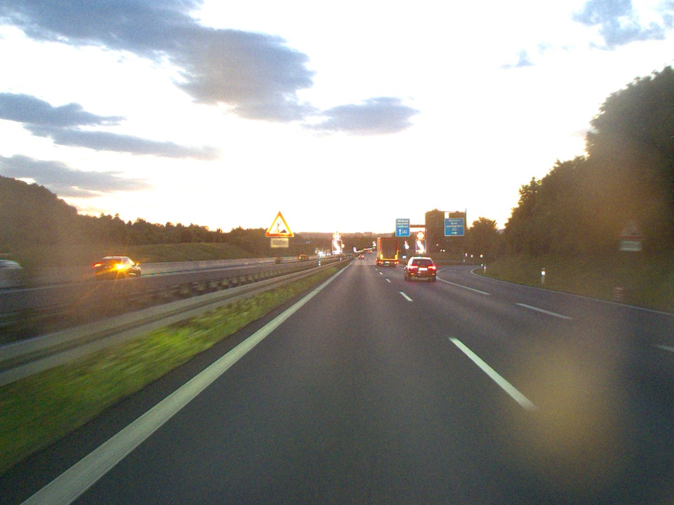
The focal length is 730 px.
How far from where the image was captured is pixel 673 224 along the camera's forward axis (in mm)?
32190

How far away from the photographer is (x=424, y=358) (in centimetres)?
1074

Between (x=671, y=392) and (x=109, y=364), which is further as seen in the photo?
(x=109, y=364)

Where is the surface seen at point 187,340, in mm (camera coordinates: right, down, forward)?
(-2294, 1287, 11326)

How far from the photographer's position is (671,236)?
33408mm

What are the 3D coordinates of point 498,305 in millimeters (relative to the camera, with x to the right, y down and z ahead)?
(5104, 1601, 22665)

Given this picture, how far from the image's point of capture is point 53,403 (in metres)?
7.71

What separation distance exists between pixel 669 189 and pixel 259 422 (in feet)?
108

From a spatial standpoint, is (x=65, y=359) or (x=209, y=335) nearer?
(x=65, y=359)

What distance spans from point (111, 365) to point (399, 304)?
14879 millimetres

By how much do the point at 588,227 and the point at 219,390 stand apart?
141 feet

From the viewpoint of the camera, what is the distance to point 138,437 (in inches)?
241

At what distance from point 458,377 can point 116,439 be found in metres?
4.48

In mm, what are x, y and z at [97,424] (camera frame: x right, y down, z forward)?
(-2141, 1469, 6658)

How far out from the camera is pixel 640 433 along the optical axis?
6230mm

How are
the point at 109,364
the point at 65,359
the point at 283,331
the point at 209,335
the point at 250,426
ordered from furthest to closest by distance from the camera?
the point at 283,331, the point at 209,335, the point at 109,364, the point at 65,359, the point at 250,426

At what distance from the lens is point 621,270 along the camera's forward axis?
124 ft

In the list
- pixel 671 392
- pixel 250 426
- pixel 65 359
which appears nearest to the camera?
pixel 250 426

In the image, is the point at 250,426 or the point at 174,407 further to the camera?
the point at 174,407

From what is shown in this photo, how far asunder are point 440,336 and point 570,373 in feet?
14.8

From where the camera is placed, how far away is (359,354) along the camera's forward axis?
11.2m

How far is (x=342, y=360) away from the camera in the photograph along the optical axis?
10554 mm

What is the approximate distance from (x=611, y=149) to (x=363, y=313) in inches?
1316
